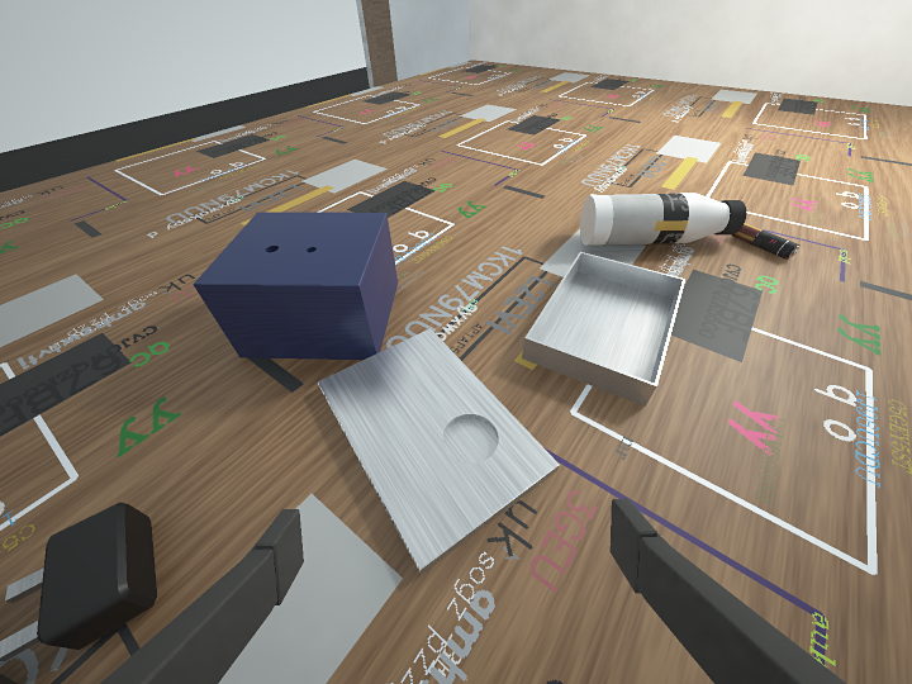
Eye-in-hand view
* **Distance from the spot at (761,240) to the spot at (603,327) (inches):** 7.7 inches
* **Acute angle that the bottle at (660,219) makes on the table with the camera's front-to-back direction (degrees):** 89°
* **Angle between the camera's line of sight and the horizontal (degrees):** 45°
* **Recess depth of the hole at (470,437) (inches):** 0.2 inches
